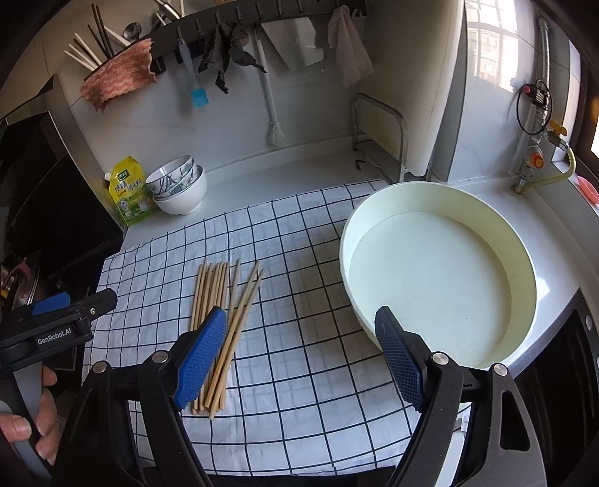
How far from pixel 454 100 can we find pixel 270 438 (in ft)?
1.832

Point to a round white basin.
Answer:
(524, 262)

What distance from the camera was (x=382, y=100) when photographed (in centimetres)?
34.7

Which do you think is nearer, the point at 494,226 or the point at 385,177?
the point at 494,226

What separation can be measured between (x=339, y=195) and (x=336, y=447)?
15.31 inches

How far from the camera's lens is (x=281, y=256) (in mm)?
372

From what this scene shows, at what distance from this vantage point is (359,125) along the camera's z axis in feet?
1.595

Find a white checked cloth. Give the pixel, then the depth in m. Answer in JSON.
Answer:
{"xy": [307, 285], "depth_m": 0.333}

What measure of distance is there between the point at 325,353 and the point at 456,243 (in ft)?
0.853

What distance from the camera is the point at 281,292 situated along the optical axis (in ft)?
1.089

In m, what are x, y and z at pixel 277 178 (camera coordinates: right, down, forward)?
(-0.054, -0.182, 0.520)

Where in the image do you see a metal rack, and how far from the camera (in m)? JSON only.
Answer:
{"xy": [382, 131], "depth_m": 0.393}

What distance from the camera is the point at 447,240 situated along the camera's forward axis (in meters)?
0.310

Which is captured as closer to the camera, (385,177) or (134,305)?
(134,305)

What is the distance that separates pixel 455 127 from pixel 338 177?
278mm

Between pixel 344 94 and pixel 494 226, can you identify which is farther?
pixel 344 94

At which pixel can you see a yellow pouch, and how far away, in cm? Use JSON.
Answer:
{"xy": [131, 191], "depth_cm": 47.3}

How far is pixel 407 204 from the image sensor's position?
346 mm

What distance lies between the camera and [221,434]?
0.692ft

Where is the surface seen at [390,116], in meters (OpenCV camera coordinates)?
(0.162, -0.250, 0.337)

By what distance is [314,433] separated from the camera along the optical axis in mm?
203
